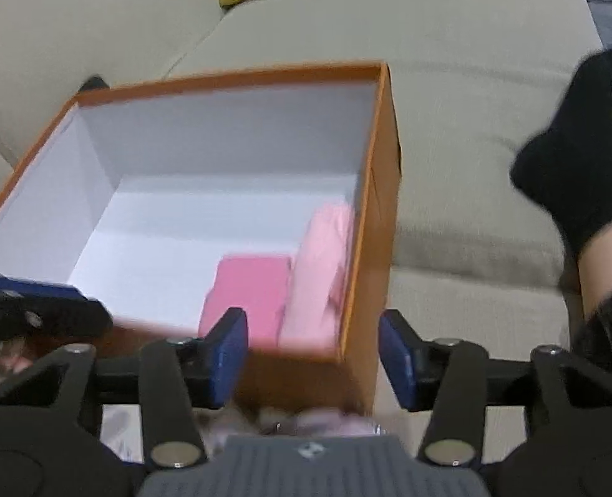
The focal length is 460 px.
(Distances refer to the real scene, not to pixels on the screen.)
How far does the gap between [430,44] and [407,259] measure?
302 millimetres

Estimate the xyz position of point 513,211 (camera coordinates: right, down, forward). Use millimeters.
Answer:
(173, -29, 362)

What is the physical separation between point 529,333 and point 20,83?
0.615 metres

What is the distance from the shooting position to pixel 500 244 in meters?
0.349

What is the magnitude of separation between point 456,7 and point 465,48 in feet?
0.404

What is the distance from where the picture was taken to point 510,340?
0.966 ft

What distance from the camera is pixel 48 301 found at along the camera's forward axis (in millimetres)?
186

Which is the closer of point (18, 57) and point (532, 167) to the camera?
point (532, 167)

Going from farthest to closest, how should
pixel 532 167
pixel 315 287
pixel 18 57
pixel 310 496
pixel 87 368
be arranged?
pixel 18 57 > pixel 532 167 > pixel 315 287 > pixel 87 368 > pixel 310 496

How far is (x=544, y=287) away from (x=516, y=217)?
63mm

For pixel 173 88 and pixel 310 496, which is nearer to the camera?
pixel 310 496

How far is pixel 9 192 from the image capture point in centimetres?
32.8

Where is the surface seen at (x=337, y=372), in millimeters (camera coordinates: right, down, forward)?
(14, 54, 199)

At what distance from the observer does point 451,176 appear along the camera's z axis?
39.1 cm

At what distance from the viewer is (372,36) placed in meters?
0.558

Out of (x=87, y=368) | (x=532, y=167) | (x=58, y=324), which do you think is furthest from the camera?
(x=532, y=167)

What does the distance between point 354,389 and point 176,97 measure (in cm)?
27.2

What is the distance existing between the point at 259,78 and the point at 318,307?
0.620 feet

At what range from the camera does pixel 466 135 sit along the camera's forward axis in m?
0.415

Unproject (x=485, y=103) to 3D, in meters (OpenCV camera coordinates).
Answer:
(0.183, -0.146, 0.436)

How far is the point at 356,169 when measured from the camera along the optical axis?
39.1 cm

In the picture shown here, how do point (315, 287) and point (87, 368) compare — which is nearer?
point (87, 368)

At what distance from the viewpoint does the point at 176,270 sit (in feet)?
1.266
